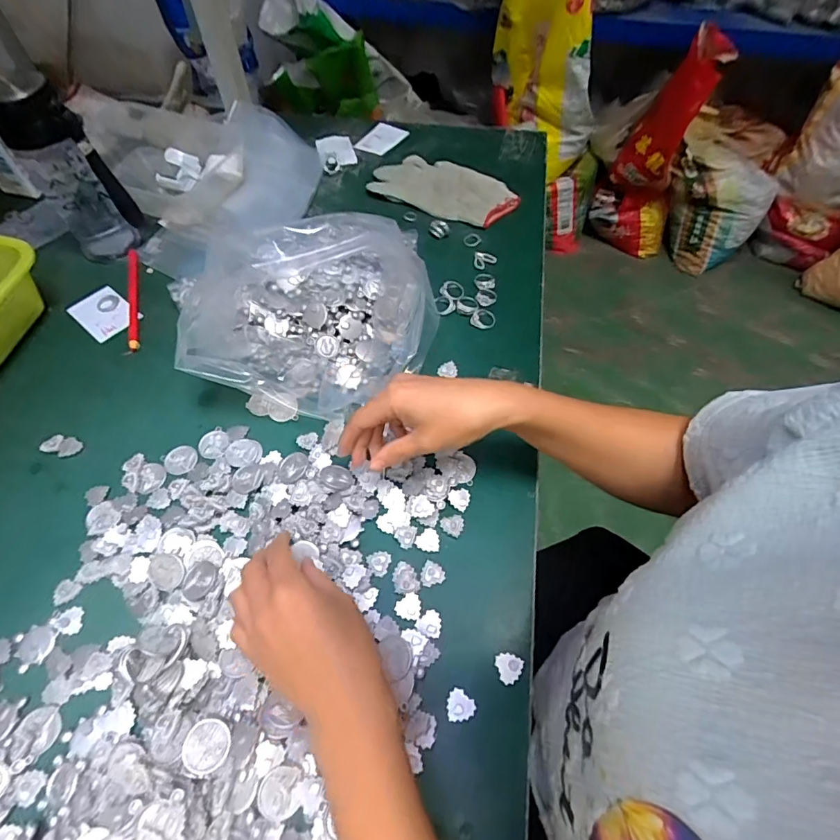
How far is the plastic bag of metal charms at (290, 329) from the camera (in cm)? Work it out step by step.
Opposite edges: (177, 319), (438, 319)
Physical size ≈ 26.5 cm
Apparent size = 438 − 177 = 261 px
Focal length ≈ 480 px
Depth = focal length × physical size ÷ apparent size = 480 × 26.5 ÷ 261 = 48.7 cm
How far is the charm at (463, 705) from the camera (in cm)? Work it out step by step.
Opposite edges: (460, 688), (460, 722)
Physical size ≈ 2.4 cm
Apparent size = 722 − 688 = 34 px
Depth = focal length × physical size ÷ apparent size = 480 × 2.4 ÷ 34 = 33.9 cm
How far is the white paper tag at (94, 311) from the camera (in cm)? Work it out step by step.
Opposite edges: (82, 327), (126, 300)
Physical size ≈ 5.9 cm
Apparent size = √((126 − 82)² + (327 − 300)²) = 52 px
Depth = focal length × physical size ÷ apparent size = 480 × 5.9 ÷ 52 = 54.5 cm
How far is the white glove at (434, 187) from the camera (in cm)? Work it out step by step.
Opposite edges: (377, 167), (511, 212)
Physical size ≈ 19.1 cm
Apparent size = √((511 − 377)² + (212 − 167)²) = 141 px
Depth = focal length × physical size ÷ apparent size = 480 × 19.1 ÷ 141 = 65.0 cm
